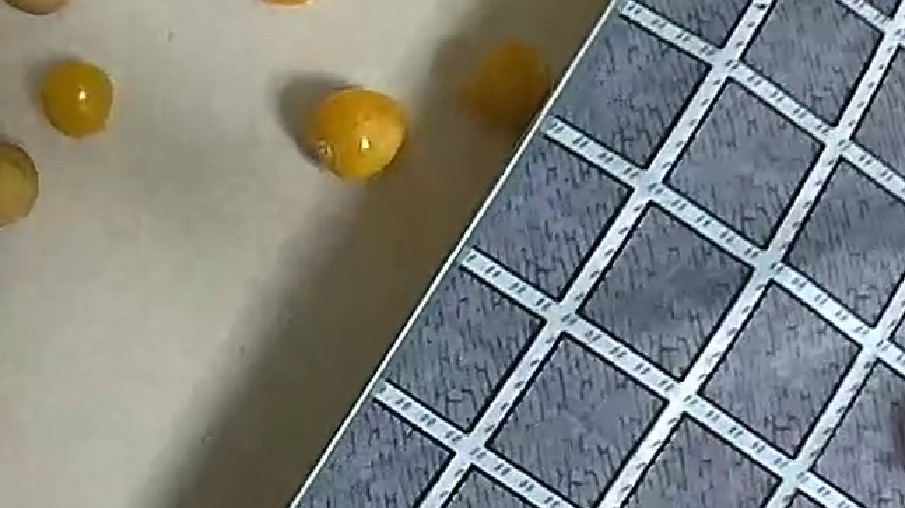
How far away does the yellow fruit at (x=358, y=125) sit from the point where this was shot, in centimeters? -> Approximately 21.2 centimeters.
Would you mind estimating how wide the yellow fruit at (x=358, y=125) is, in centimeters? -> roughly 2.5 centimeters
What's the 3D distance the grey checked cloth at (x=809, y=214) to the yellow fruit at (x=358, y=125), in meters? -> Looks like 0.124 meters.
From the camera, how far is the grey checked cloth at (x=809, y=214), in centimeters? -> It's roughly 21.5 centimeters from the lens.
